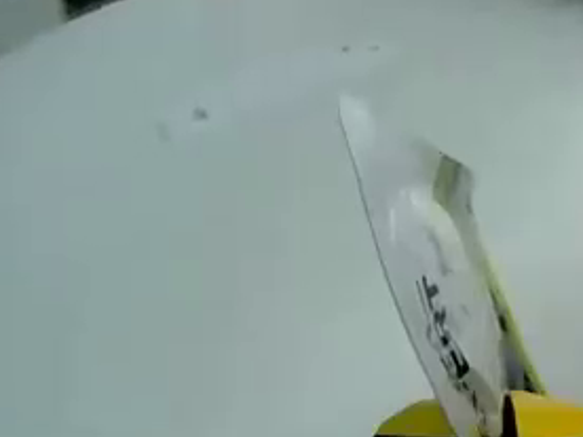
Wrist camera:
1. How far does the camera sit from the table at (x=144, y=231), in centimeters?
34.8 centimeters
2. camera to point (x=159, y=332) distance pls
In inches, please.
11.2 inches
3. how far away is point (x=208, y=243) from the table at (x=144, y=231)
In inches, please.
2.4 inches
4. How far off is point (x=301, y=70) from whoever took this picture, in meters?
0.492 meters
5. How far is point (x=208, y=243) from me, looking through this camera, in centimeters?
32.9 centimeters
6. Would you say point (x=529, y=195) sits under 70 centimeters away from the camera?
Yes
